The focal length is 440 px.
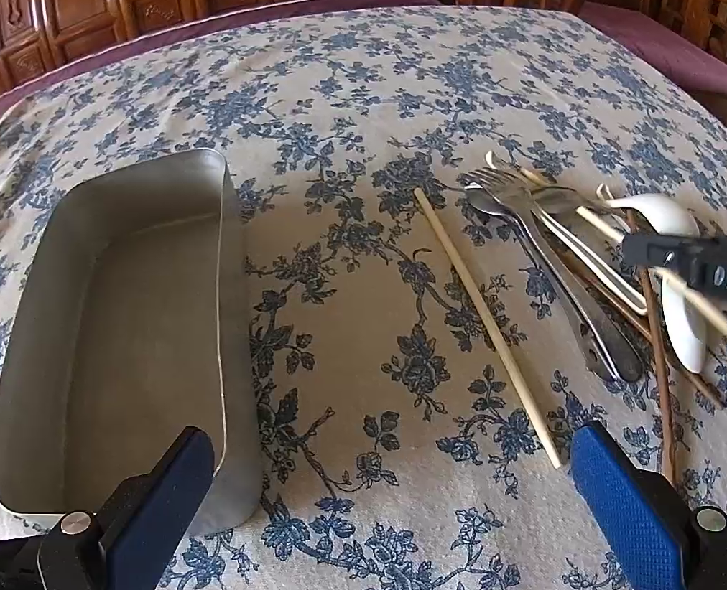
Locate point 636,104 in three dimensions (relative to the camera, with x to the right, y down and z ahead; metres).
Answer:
(0.297, -0.214, 0.386)

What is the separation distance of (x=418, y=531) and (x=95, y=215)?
27.0 cm

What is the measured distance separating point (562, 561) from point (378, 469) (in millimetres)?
92

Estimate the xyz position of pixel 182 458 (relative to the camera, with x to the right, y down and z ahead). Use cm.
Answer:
(-4.5, 4.0, 9.7)

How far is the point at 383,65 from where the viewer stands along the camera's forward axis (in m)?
0.430

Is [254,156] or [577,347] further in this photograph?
[254,156]

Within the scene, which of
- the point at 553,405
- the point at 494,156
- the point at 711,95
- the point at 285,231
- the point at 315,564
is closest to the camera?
the point at 315,564

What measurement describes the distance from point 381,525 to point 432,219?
18.0 centimetres

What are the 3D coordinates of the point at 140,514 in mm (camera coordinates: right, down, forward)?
(-47, 45, 75)

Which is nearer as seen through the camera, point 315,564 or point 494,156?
point 315,564

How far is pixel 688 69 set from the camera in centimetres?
73.5

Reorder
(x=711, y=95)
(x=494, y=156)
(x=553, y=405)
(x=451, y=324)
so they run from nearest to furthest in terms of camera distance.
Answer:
1. (x=553, y=405)
2. (x=451, y=324)
3. (x=494, y=156)
4. (x=711, y=95)

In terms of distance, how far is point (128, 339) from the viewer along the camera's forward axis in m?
0.230

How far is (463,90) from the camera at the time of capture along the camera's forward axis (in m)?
0.389

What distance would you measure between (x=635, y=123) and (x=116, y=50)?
1220mm

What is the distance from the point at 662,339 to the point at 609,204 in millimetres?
109

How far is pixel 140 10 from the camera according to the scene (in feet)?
3.142

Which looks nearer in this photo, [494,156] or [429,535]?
[429,535]

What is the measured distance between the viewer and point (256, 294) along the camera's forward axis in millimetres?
246

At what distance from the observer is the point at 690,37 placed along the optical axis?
924 millimetres

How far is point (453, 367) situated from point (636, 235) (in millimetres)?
131

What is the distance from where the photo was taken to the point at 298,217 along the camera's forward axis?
28.3 cm

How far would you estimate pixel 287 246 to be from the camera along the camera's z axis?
0.268 meters
